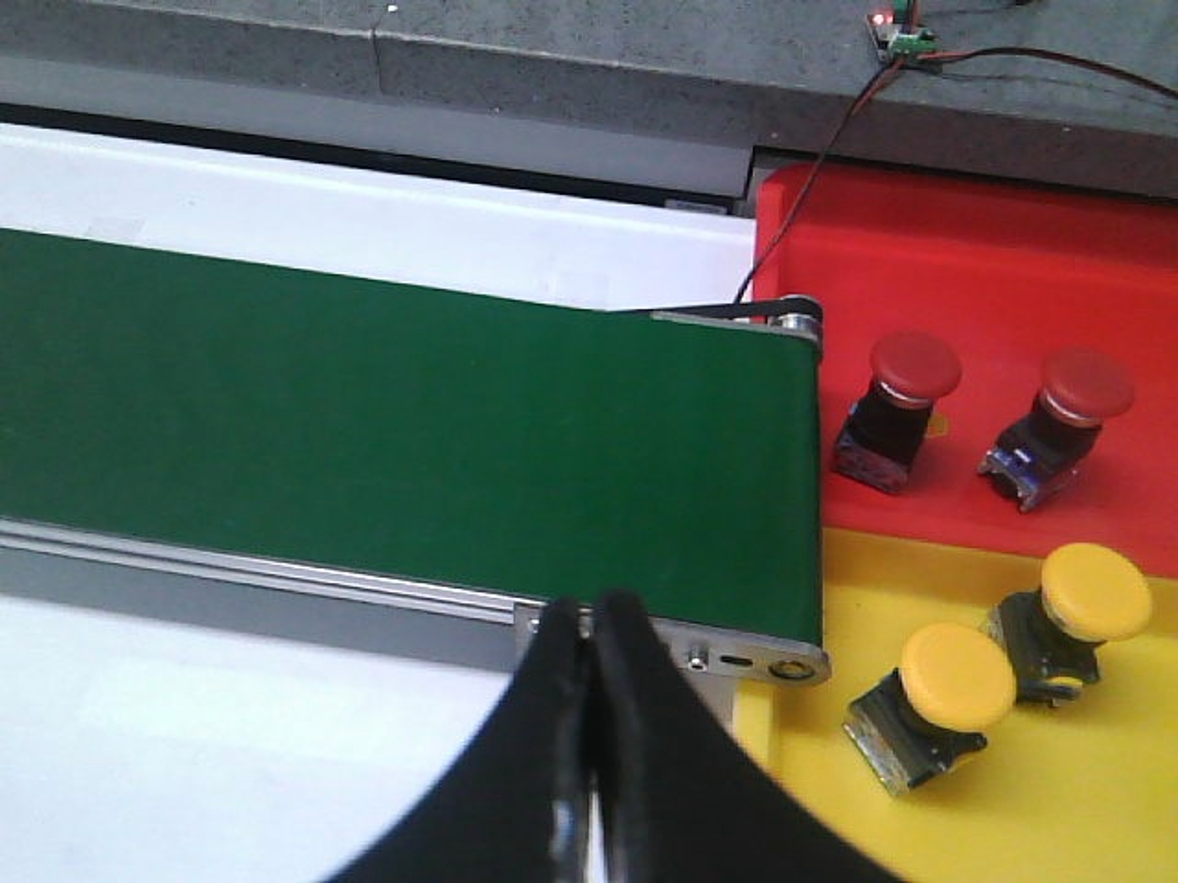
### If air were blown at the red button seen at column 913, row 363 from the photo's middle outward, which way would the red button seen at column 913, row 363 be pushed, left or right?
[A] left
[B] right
B

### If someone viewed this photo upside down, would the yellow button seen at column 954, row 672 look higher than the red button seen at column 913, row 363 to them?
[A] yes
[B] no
A

